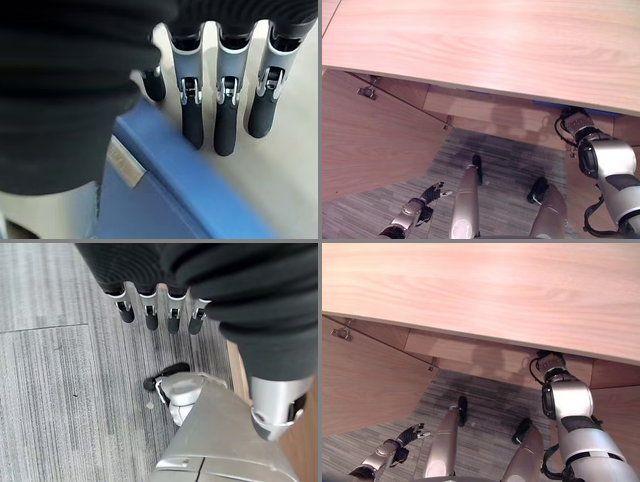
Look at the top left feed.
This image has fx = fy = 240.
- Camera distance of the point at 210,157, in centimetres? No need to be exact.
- 16 centimetres
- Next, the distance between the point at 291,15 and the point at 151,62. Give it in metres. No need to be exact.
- 0.05 metres
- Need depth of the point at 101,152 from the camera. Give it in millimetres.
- 65 millimetres
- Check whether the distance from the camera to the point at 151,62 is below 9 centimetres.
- yes
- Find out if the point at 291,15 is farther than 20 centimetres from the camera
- no
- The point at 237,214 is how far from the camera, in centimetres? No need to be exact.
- 12 centimetres
